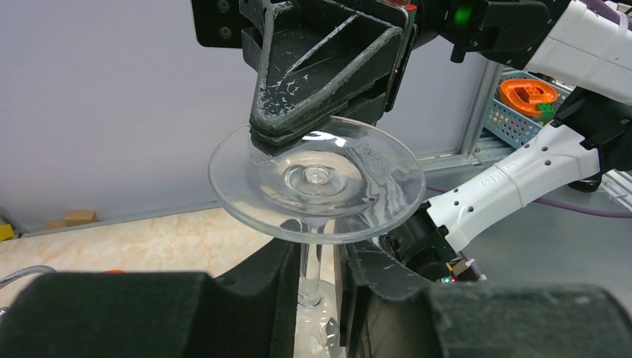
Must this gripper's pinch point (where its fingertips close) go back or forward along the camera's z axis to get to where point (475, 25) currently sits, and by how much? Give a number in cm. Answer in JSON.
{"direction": "forward", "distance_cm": 7.2}

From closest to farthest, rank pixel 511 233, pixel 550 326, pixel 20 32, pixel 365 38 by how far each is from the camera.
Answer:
1. pixel 550 326
2. pixel 365 38
3. pixel 20 32
4. pixel 511 233

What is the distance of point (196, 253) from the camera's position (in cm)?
58.1

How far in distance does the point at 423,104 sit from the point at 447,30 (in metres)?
0.46

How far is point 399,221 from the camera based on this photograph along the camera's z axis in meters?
0.10

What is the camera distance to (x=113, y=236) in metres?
0.62

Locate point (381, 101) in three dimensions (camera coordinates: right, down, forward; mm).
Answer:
(31, -41, 167)

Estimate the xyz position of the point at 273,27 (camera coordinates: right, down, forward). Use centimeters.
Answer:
(-2.3, -7.2, 15.2)

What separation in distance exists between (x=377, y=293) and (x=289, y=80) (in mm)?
96

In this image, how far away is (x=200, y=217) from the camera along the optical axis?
647mm

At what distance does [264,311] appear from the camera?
0.07 metres

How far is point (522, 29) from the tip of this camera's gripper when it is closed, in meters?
0.20

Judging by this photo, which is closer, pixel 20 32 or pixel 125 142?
pixel 20 32

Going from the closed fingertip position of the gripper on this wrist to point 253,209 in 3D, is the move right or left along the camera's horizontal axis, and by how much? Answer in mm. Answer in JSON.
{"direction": "left", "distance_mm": 20}

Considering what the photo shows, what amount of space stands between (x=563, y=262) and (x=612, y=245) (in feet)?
0.36

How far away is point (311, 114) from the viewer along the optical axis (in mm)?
122

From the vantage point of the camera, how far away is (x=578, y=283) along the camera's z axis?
0.03m

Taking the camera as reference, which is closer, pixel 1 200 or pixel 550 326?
pixel 550 326

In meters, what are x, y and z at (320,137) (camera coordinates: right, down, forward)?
(0.000, -0.016, 0.126)

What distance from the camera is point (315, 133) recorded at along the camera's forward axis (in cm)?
12.7

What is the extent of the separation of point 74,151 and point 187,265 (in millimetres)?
306

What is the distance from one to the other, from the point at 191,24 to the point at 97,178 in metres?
0.37

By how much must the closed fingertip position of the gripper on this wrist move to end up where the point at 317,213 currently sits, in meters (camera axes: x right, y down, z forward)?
(-0.001, -0.009, -0.050)

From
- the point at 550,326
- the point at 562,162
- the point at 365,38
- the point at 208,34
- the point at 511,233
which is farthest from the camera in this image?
the point at 511,233

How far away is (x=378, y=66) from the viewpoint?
0.472 feet

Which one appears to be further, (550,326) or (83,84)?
(83,84)

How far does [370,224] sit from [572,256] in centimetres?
63.3
